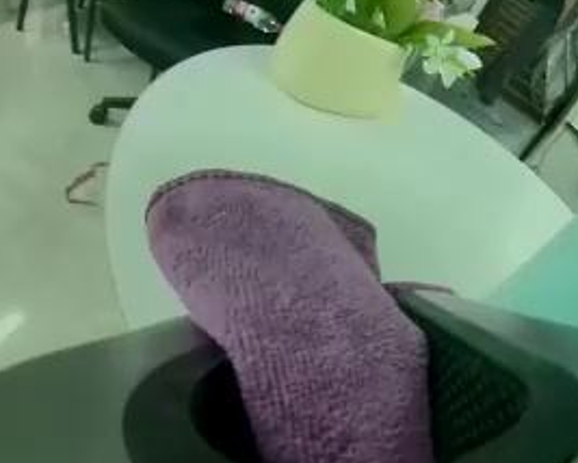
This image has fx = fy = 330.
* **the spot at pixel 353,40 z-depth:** 23.1 cm
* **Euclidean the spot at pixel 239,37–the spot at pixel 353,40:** 76.4 cm
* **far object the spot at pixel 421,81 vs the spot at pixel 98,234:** the spot at pixel 421,81
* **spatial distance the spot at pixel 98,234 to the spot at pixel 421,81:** 203.2 cm
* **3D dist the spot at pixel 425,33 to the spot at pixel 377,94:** 7.4 cm
